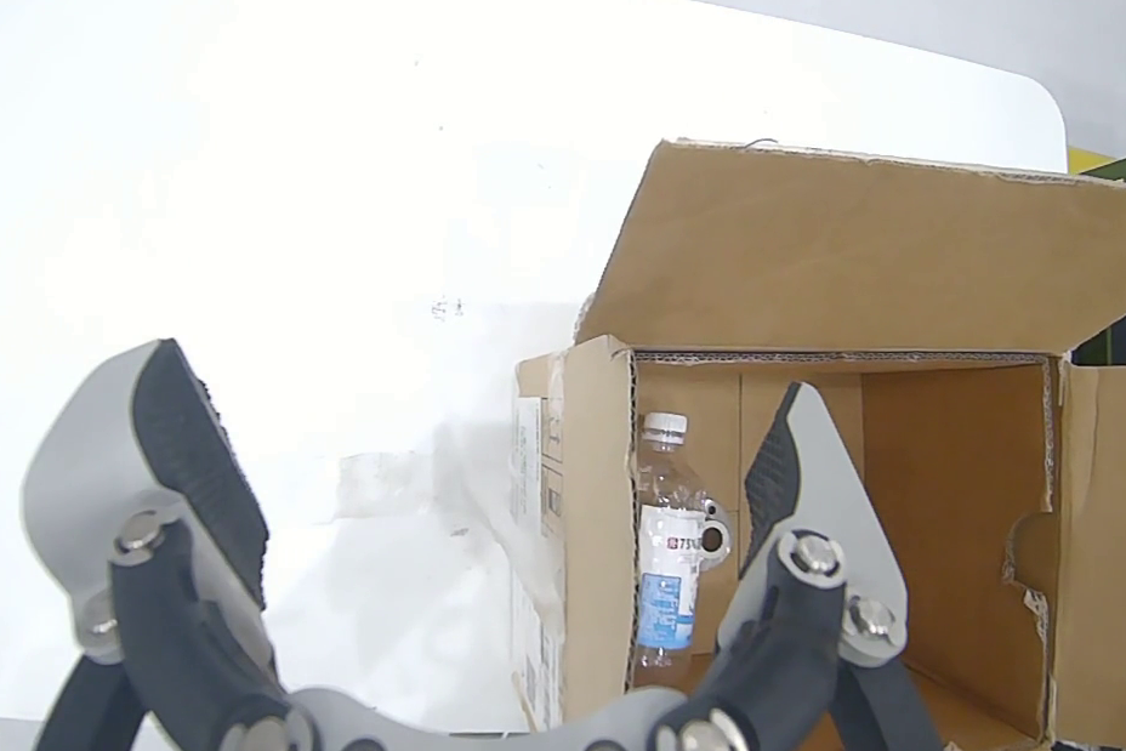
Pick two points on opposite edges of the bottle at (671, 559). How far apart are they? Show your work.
Real span ≈ 17.5 cm
Endpoints: (669, 668), (674, 413)
Apparent span = √((674 − 669)² + (668 − 413)²) = 255 px
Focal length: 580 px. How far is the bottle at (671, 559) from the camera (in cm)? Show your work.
Depth = focal length × real span ÷ apparent span = 580 × 17.5 ÷ 255 = 39.8 cm
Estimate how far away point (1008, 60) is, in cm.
125.1
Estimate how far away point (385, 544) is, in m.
0.427
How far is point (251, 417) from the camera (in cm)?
41.6
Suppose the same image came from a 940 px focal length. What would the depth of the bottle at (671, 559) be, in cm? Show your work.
Depth = focal length × real span ÷ apparent span = 940 × 17.5 ÷ 255 = 64.5 cm
